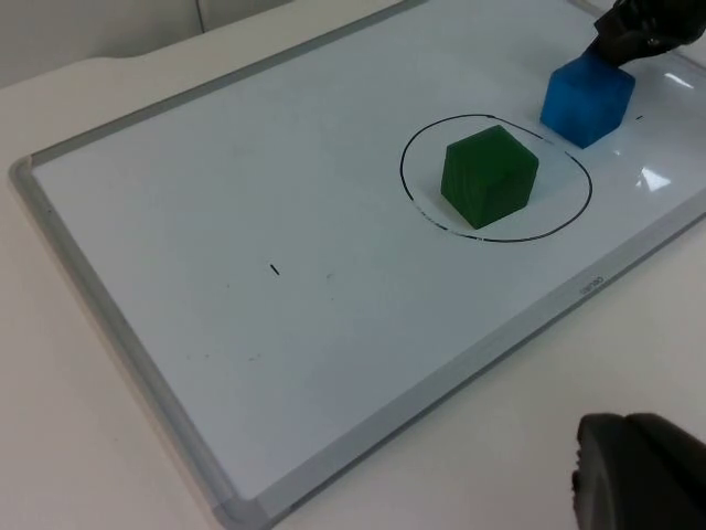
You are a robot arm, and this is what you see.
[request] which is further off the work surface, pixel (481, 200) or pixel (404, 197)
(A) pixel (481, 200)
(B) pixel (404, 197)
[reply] (A)
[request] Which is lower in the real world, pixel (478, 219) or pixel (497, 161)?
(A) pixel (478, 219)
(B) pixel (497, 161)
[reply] (A)
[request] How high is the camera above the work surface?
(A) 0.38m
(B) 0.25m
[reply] (A)
